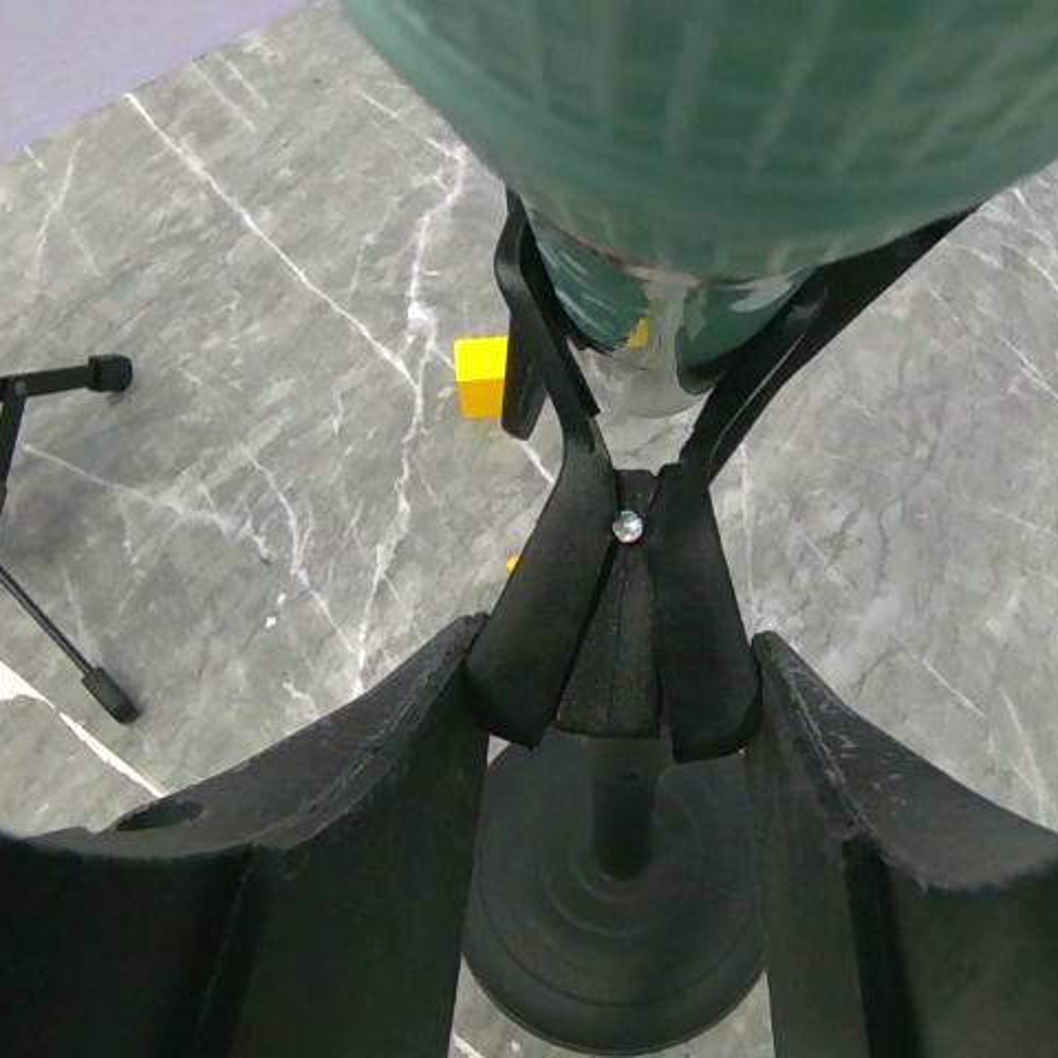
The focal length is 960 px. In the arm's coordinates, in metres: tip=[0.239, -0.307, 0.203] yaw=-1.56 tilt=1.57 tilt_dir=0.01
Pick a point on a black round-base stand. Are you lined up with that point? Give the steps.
Black round-base stand: at (609, 924)
Where the gripper would land if lowered straight down: (624, 646)
Offset right in the picture ≈ -0.003 m
Offset up in the picture ≈ 0.008 m (measured parallel to the ground, though from here the point appears below the landing spot)
Picture right, in the arm's axes = (cos(yaw), sin(yaw)) = (cos(-1.56), sin(-1.56)) = (0.011, -1.000)
Picture up, in the arm's axes = (-sin(yaw), cos(yaw)) = (1.000, 0.011)
Move = offset right × picture right + offset up × picture up = -0.003 × (0.011, -1.000) + 0.008 × (1.000, 0.011) = (0.008, 0.003) m
Target = tip + move = (0.239, -0.307) + (0.008, 0.003) = (0.247, -0.304) m
Length of the move = √(0.008² + 0.003²) = 0.009 m
Lined up (within 0.02 m)? 0.009 < 0.02, so yes
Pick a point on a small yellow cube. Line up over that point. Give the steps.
Small yellow cube: at (481, 353)
Where the gripper would land if lowered straight down: (624, 646)
Offset right in the picture ≈ -0.069 m
Offset up in the picture ≈ 0.239 m
Picture right, in the arm's axes = (cos(yaw), sin(yaw)) = (cos(-1.56), sin(-1.56)) = (0.011, -1.000)
Picture up, in the arm's axes = (-sin(yaw), cos(yaw)) = (1.000, 0.011)
Move = offset right × picture right + offset up × picture up = -0.069 × (0.011, -1.000) + 0.239 × (1.000, 0.011) = (0.238, 0.072) m
Target = tip + move = (0.239, -0.307) + (0.238, 0.072) = (0.477, -0.235) m
Length of the move = √(0.238² + 0.072²) = 0.249 m
Lined up to begin with (within 0.02 m)? 0.249 ≥ 0.02, so no
